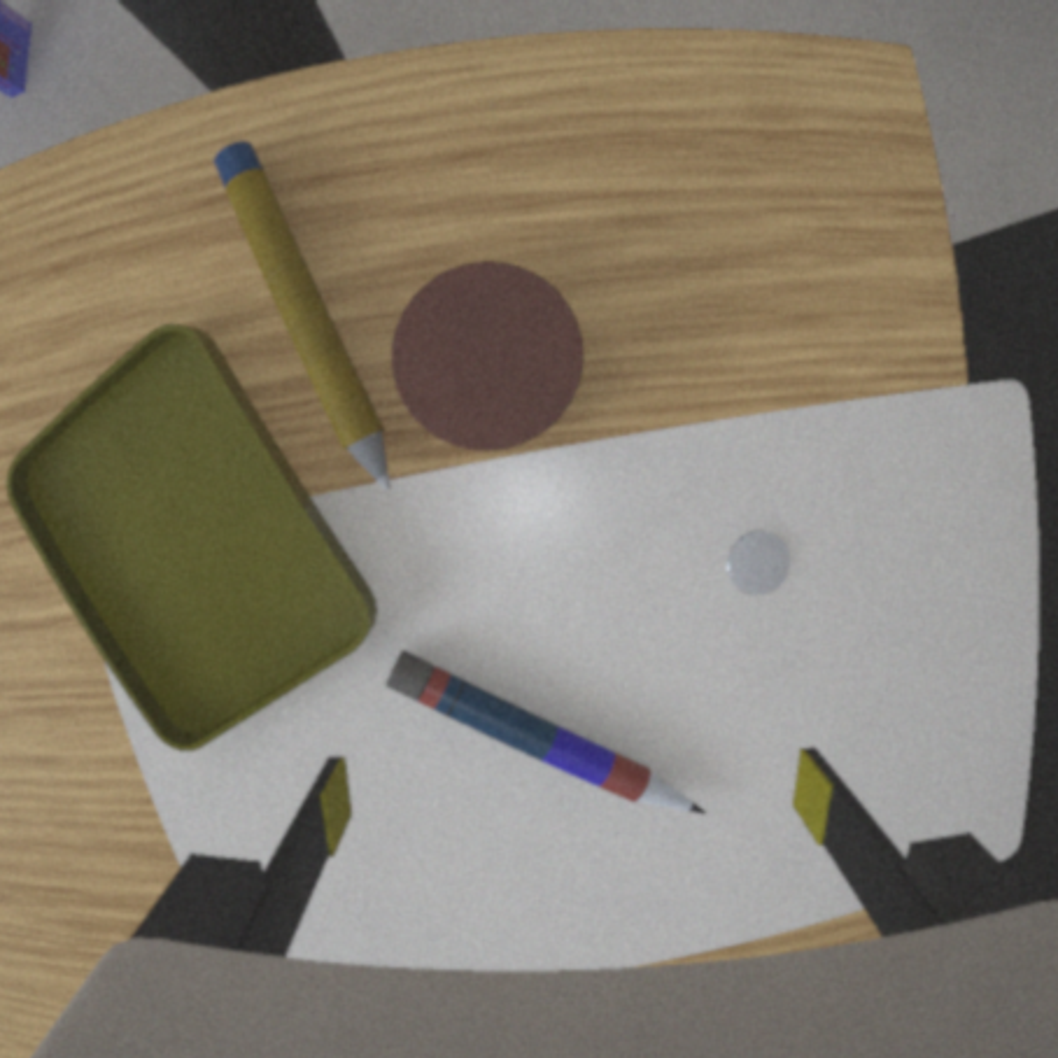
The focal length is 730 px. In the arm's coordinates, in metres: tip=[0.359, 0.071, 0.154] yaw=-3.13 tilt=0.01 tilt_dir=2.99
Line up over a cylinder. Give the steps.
Cylinder: pixel (488, 355)
Going straight down, the gripper lands at: (554, 641)
Gap right in the picture: about -0.023 m
Gap up in the picture: about 0.103 m
Picture right, in the arm's axes = (cos(yaw), sin(yaw)) = (cos(-3.13), sin(-3.13)) = (-1.000, -0.012)
Picture up, in the arm's axes = (-sin(yaw), cos(yaw)) = (0.012, -1.000)
Move = gap right * picture right + gap up * picture up = -0.023 * (-1.000, -0.012) + 0.103 * (0.012, -1.000) = (0.024, -0.103) m
Goal = tip + move = (0.359, 0.071) + (0.024, -0.103) = (0.383, -0.032) m
Distance to move = sqrt(0.024^2 + (-0.103)^2) = 0.106 m
Lined up before moving (within 0.02 m)? 0.106 >= 0.02, so no
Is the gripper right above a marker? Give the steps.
Marker: pixel (530, 732)
Going straight down, the gripper lands at: (554, 641)
Gap right in the picture: about -0.010 m
Gap up in the picture: about -0.032 m
Picture right, in the arm's axes = (cos(yaw), sin(yaw)) = (cos(-3.13), sin(-3.13)) = (-1.000, -0.012)
Picture up, in the arm's axes = (-sin(yaw), cos(yaw)) = (0.012, -1.000)
Move = gap right * picture right + gap up * picture up = -0.010 * (-1.000, -0.012) + (-0.032) * (0.012, -1.000) = (0.010, 0.032) m
Goal = tip + move = (0.359, 0.071) + (0.010, 0.032) = (0.369, 0.103) m
Distance to move = sqrt(0.010^2 + 0.032^2) = 0.034 m
Lined up (within 0.02 m)? 0.034 >= 0.02, so no
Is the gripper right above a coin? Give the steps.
Coin: pixel (758, 562)
Going straight down, the gripper lands at: (554, 641)
Gap right in the picture: about 0.077 m
Gap up in the picture: about 0.030 m
Picture right, in the arm's axes = (cos(yaw), sin(yaw)) = (cos(-3.13), sin(-3.13)) = (-1.000, -0.012)
Picture up, in the arm's axes = (-sin(yaw), cos(yaw)) = (0.012, -1.000)
Move = gap right * picture right + gap up * picture up = 0.077 * (-1.000, -0.012) + 0.030 * (0.012, -1.000) = (-0.077, -0.031) m
Goal = tip + move = (0.359, 0.071) + (-0.077, -0.031) = (0.282, 0.040) m
Distance to move = sqrt((-0.077)^2 + (-0.031)^2) = 0.083 m
Lined up (within 0.02 m)? 0.083 >= 0.02, so no
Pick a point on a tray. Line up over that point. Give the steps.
Tray: pixel (187, 541)
Going straight down, the gripper lands at: (554, 641)
Gap right in the picture: about -0.144 m
Gap up in the picture: about 0.040 m
Picture right, in the arm's axes = (cos(yaw), sin(yaw)) = (cos(-3.13), sin(-3.13)) = (-1.000, -0.012)
Picture up, in the arm's axes = (-sin(yaw), cos(yaw)) = (0.012, -1.000)
Move = gap right * picture right + gap up * picture up = -0.144 * (-1.000, -0.012) + 0.040 * (0.012, -1.000) = (0.144, -0.038) m
Goal = tip + move = (0.359, 0.071) + (0.144, -0.038) = (0.503, 0.033) m
Distance to move = sqrt(0.144^2 + (-0.038)^2) = 0.149 m
Lined up before moving (within 0.02 m)? 0.149 >= 0.02, so no
